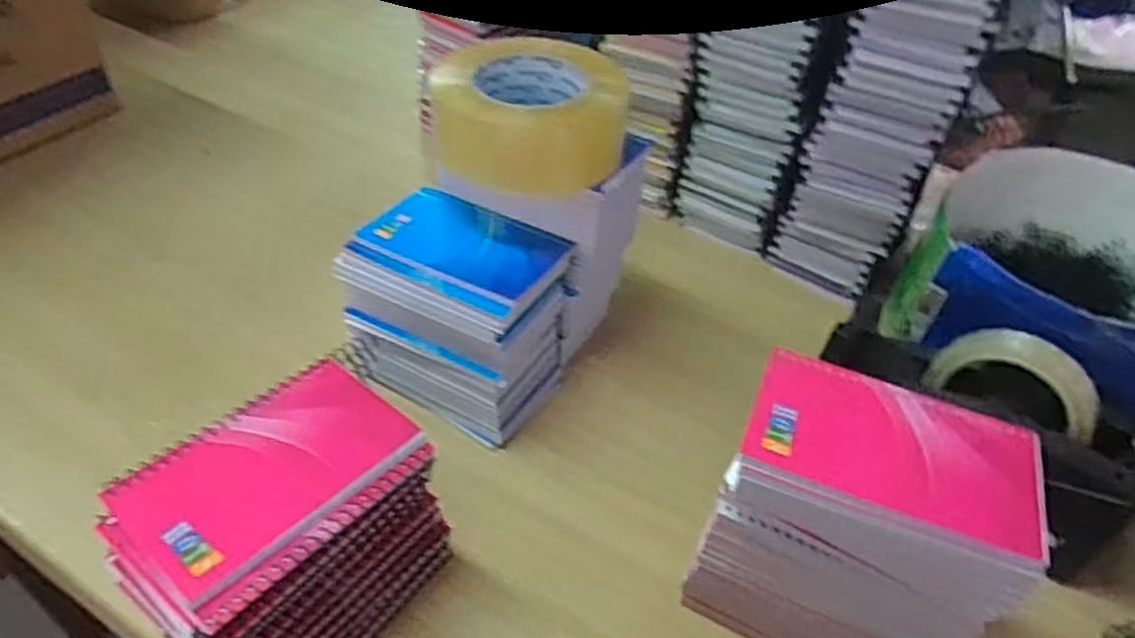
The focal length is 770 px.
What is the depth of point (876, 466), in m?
0.36
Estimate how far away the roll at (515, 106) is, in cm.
51.6
